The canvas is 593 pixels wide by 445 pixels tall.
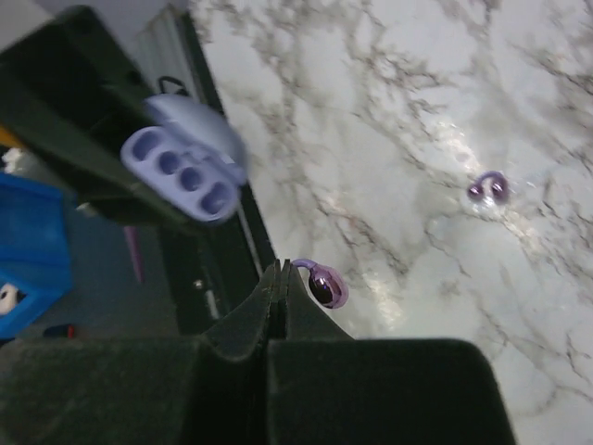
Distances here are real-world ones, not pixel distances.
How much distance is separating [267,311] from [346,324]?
0.255 meters

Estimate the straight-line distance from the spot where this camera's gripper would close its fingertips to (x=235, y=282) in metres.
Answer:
0.270

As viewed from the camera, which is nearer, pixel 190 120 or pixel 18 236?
pixel 190 120

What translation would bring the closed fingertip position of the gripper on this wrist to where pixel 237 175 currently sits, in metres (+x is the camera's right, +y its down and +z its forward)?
(-0.025, -0.045, 0.038)

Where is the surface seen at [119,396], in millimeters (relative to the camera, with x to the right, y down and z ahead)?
(-15, 15, 31)

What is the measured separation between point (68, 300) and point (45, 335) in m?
0.067

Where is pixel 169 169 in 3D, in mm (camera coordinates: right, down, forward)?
(-67, -28, 186)

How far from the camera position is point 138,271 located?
495 millimetres

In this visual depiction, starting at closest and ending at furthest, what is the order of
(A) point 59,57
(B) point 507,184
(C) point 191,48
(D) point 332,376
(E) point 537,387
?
1. (D) point 332,376
2. (A) point 59,57
3. (E) point 537,387
4. (B) point 507,184
5. (C) point 191,48

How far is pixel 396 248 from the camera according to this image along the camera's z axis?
326 millimetres

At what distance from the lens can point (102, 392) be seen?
0.031 metres

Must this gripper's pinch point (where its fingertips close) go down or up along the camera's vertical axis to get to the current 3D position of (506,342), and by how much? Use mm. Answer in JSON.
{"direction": "down", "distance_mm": 68}

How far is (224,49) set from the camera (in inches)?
19.86

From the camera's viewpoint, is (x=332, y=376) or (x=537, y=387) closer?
(x=332, y=376)

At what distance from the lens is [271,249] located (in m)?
0.395

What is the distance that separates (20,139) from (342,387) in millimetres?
217

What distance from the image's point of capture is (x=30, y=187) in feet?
1.977

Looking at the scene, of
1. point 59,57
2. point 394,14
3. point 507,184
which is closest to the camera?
point 59,57

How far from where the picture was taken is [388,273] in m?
0.325

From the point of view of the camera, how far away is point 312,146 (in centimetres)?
39.5

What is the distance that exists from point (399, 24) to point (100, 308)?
0.532 meters

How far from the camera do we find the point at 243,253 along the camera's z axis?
41.1 centimetres

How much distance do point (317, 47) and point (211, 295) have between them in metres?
0.312

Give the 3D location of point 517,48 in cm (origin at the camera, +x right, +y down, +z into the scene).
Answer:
(18.7, -15.0, 30.7)

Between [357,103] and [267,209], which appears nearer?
[357,103]

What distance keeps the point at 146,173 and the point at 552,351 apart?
28.9 cm

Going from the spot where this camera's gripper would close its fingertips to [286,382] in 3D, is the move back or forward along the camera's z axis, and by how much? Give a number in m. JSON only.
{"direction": "back", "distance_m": 0.117}
